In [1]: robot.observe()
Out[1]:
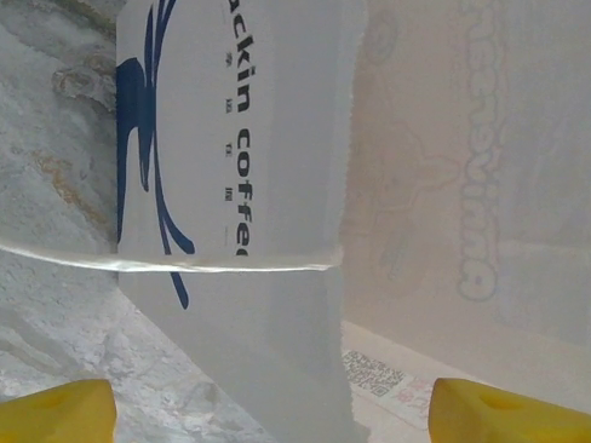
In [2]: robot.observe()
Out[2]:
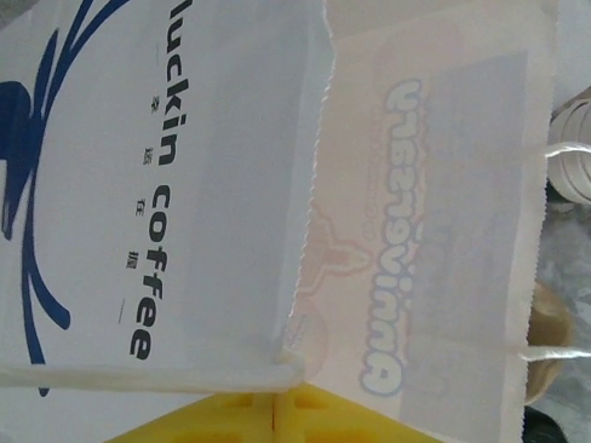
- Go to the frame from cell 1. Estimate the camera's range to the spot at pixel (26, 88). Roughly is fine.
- Roughly 0.32 m
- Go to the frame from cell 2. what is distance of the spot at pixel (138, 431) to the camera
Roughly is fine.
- Roughly 0.07 m
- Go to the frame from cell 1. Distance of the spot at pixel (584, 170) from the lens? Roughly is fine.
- Roughly 0.20 m
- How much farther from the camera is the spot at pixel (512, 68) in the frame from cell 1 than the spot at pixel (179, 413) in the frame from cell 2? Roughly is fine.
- 0.15 m
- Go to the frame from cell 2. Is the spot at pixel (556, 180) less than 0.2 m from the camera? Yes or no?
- No
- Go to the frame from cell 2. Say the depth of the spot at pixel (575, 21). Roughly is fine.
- Roughly 0.46 m
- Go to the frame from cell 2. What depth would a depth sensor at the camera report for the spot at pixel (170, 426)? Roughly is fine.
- Roughly 0.07 m
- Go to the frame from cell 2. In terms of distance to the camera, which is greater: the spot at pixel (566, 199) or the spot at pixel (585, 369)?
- The spot at pixel (585, 369)
